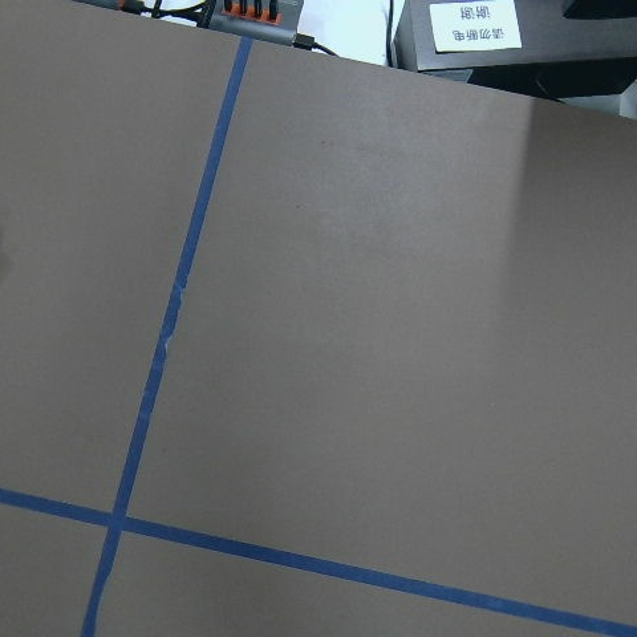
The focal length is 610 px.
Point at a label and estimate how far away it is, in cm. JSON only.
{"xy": [485, 25], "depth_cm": 56.1}
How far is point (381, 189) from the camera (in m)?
0.496
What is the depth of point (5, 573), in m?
0.437
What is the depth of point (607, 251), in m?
0.491
